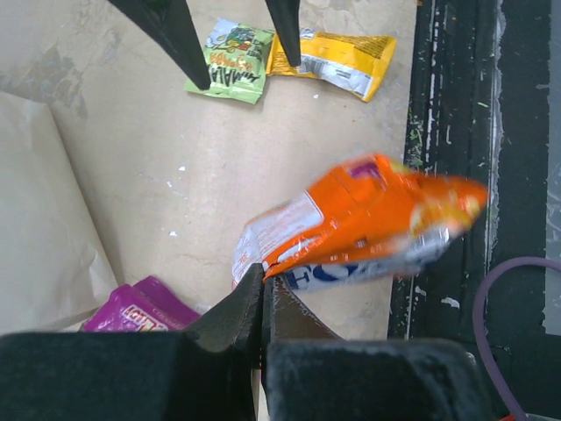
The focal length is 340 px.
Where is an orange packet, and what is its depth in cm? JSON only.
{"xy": [374, 218], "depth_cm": 13.9}
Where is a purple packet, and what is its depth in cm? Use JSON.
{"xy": [151, 287], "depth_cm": 33.5}
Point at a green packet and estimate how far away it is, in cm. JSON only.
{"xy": [237, 48], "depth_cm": 37.6}
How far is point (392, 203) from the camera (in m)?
0.143
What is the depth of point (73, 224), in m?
0.319
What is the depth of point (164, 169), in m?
0.374
